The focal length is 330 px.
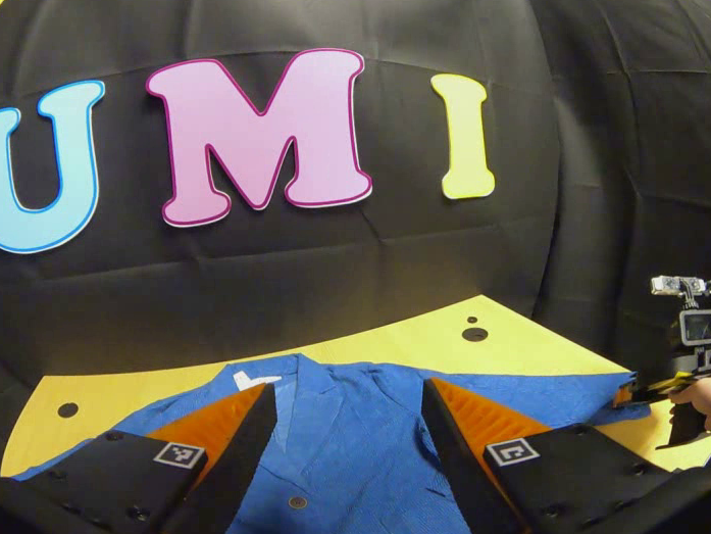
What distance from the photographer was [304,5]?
391 millimetres

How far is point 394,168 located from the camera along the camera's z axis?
1.839ft

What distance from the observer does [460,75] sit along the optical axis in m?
0.548

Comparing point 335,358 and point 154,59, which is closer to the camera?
point 154,59

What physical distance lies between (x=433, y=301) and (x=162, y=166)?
2.003ft

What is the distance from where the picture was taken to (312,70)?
0.446 m

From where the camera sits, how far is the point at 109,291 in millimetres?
459

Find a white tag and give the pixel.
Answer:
(246, 382)

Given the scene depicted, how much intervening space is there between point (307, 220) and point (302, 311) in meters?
0.195

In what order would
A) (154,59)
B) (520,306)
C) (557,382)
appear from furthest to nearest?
(520,306) → (557,382) → (154,59)

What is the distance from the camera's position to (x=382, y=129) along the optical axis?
1.725ft

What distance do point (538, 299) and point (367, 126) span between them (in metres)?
0.801

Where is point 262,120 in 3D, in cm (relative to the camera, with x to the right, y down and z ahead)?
(-14.5, -25.8, 44.9)

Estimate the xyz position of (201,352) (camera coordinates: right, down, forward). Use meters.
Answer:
(-0.301, 0.197, 0.575)

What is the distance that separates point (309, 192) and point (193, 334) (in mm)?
372

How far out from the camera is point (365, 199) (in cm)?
56.4

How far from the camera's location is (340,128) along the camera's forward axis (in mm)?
497
